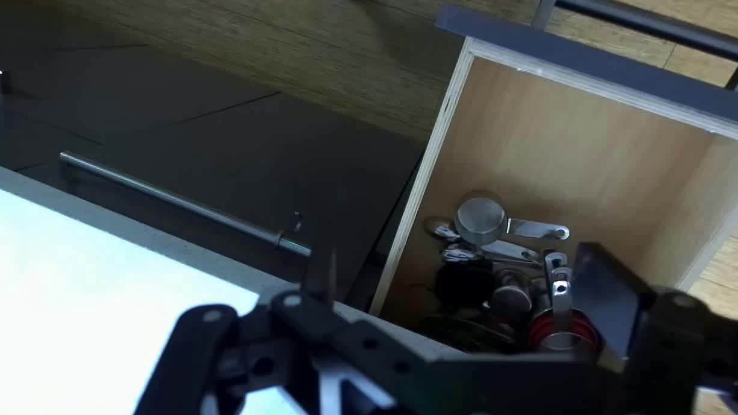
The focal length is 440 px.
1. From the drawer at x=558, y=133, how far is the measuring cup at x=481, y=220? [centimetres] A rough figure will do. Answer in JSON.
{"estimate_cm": 12}
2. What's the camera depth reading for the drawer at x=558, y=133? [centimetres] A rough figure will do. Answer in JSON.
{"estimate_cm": 45}
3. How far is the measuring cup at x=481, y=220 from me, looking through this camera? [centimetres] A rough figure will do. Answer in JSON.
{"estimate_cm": 48}
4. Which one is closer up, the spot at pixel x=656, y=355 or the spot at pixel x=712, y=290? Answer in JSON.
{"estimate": "spot at pixel x=656, y=355"}
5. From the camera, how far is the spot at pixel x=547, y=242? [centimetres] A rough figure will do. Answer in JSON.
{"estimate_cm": 49}
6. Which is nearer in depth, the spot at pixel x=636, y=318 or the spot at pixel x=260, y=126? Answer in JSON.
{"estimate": "spot at pixel x=636, y=318"}
